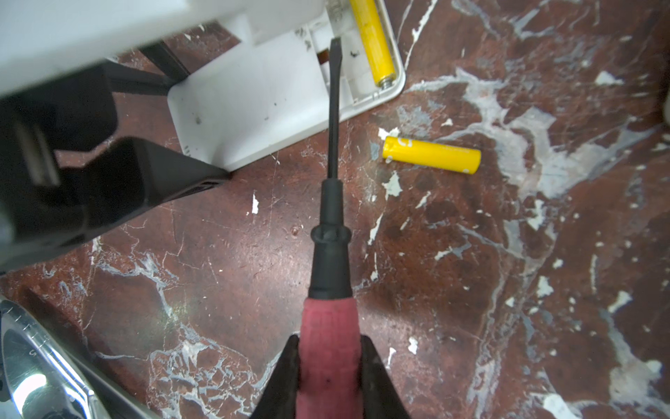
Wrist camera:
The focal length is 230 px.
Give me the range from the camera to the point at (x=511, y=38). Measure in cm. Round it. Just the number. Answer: 11
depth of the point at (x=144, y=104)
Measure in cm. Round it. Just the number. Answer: 16
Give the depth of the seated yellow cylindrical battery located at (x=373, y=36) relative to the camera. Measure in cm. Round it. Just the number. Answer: 11
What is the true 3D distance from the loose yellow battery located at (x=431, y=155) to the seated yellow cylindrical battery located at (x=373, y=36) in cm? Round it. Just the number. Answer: 6
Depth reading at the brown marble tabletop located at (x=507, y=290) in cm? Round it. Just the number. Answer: 12
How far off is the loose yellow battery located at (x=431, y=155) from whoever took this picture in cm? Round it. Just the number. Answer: 11
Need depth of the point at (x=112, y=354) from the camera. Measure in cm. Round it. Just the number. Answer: 19
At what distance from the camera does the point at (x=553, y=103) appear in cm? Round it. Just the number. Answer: 10
